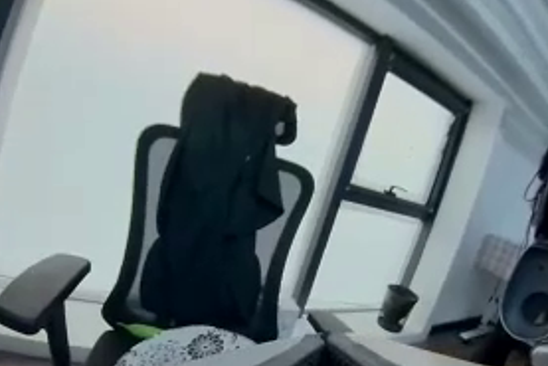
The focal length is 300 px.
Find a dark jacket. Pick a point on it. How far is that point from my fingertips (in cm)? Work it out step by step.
Where the fingertips would meet: at (334, 324), depth ≈ 11.0 cm
Dark jacket: at (218, 190), depth ≈ 78.2 cm
Ahead = object depth - fingertip depth = 78.2 - 11.0 = 67.2 cm
Right of the fingertips ≈ -26.3 cm
Down from the fingertips ≈ -4.4 cm
Straight-line distance = √(ahead² + right² + down²) = √(67.2² + (-26.3)² + (-4.4)²) = 72.3 cm
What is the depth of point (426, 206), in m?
2.076
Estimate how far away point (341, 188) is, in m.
1.613
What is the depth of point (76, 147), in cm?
104.2
